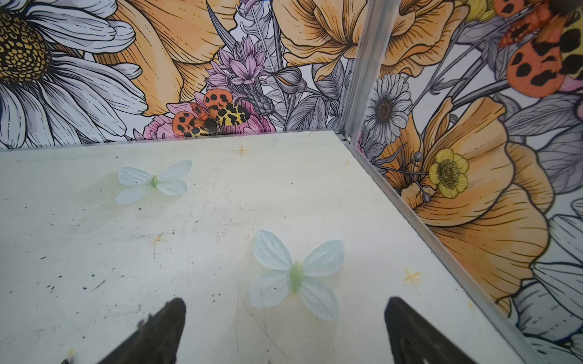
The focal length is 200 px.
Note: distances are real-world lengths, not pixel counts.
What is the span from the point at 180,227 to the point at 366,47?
17.32 inches

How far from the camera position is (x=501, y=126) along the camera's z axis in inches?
8.93

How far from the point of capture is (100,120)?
1.232 ft

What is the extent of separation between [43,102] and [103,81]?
0.104m

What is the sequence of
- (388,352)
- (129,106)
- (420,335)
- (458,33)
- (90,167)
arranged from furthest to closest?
(129,106), (90,167), (458,33), (388,352), (420,335)

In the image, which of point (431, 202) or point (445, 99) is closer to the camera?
point (445, 99)

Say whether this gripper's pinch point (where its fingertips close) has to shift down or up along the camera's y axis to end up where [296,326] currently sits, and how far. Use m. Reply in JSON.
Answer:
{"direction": "down", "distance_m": 0.061}

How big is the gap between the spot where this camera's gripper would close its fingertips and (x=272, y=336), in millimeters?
101

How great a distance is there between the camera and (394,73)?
370 millimetres

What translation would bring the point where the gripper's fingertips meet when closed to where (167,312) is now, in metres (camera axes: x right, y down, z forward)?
(-0.046, -0.005, -0.014)

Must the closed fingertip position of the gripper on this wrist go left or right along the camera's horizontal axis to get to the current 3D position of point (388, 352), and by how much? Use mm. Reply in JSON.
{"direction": "right", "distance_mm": 85}

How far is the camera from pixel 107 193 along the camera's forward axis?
0.273 meters

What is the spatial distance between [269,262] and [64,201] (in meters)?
0.275

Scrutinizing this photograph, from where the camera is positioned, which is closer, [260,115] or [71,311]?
[71,311]

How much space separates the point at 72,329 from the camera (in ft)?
0.546

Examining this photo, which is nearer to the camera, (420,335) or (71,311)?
(420,335)

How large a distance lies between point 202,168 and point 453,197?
368mm

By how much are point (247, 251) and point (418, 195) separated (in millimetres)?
291

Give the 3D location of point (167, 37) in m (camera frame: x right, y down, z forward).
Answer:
(-0.189, -0.227, 0.326)

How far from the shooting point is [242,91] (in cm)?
40.4

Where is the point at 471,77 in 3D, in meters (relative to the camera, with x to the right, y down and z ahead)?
(0.229, -0.130, 0.253)

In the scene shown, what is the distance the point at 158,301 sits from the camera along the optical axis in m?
0.185

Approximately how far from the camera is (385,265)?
223mm

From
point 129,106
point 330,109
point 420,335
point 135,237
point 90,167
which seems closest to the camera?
point 420,335

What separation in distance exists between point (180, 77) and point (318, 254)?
36.6 centimetres

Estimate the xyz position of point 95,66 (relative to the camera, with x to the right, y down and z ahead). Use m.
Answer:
(-0.305, -0.185, 0.327)

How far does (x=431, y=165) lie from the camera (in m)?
0.311
